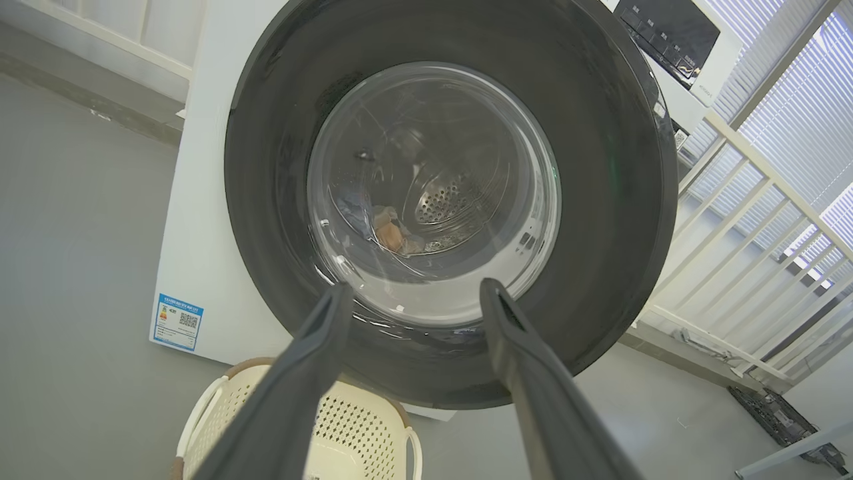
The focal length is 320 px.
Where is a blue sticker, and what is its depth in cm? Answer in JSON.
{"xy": [178, 315], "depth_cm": 46.8}
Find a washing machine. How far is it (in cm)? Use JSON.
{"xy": [428, 142], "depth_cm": 41.0}
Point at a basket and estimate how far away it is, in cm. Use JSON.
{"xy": [362, 434], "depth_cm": 51.5}
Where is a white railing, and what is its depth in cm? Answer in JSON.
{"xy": [736, 294], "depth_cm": 138.7}
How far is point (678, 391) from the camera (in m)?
1.319
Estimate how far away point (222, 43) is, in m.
0.320
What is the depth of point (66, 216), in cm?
59.3
